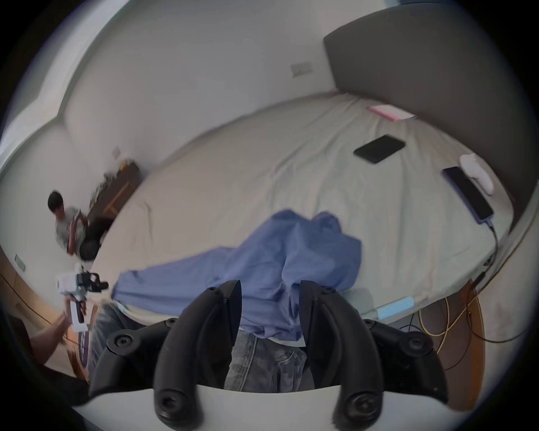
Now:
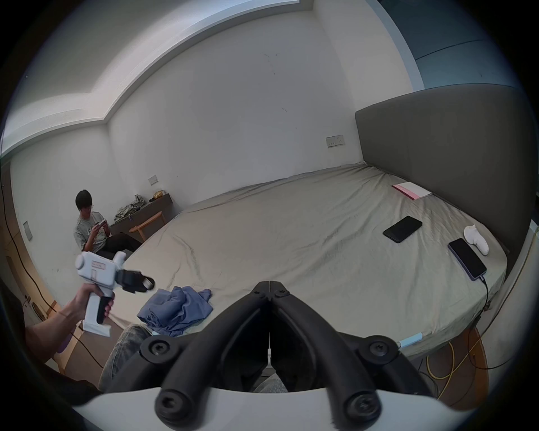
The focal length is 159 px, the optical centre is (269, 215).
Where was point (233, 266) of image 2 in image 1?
[181, 215]
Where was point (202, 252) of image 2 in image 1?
[158, 208]
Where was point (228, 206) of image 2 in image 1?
[189, 155]
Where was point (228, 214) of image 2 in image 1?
[187, 162]
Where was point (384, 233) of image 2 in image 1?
[355, 153]
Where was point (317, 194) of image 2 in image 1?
[279, 122]
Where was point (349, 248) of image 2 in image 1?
[307, 172]
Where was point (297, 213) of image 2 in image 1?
[252, 144]
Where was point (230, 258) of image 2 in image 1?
[180, 207]
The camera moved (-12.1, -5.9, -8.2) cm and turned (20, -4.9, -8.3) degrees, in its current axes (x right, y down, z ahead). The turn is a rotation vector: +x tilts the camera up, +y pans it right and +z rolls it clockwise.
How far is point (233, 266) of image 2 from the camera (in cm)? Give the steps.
Same point in image 1: (181, 215)
Lens distortion: too large to triangulate
Depth by eye ≈ 54.2 cm
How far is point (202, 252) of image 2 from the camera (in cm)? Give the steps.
Same point in image 1: (158, 208)
Lens distortion: too large to triangulate
Depth by eye ≈ 68.9 cm
